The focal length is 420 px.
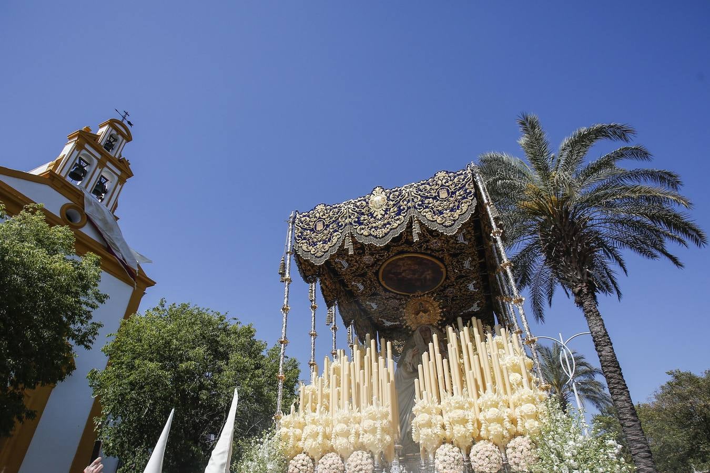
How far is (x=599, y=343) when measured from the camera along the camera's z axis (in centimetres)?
870

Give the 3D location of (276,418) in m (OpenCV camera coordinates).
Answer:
(-1.33, 3.10, 7.16)

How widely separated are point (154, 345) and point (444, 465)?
29.3ft

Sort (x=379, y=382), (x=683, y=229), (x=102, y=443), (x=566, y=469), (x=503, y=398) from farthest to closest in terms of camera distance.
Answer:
1. (x=102, y=443)
2. (x=683, y=229)
3. (x=379, y=382)
4. (x=503, y=398)
5. (x=566, y=469)

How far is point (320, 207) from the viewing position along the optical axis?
9.18m

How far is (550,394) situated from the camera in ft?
21.7

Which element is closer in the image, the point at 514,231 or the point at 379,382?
the point at 379,382

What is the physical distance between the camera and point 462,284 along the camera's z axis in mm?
10195

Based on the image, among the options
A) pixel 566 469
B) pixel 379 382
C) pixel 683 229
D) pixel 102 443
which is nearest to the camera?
pixel 566 469

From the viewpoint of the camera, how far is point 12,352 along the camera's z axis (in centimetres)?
799

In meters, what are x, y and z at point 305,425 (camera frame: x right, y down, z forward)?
(-0.83, 3.16, 7.01)

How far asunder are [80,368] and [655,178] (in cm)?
1710

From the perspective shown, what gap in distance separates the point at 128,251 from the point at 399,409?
13.2 m

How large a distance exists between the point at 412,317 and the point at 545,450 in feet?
17.2

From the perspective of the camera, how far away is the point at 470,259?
31.3ft

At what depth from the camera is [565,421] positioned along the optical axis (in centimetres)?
536

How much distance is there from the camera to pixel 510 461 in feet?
18.8

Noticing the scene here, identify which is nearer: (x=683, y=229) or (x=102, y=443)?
(x=683, y=229)

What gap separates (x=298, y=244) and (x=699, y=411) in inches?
818

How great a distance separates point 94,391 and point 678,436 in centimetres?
2442

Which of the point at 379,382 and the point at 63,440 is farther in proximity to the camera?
the point at 63,440

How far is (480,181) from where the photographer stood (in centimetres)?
811

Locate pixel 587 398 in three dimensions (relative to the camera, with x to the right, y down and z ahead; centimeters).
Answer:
(1208, 839, 2175)
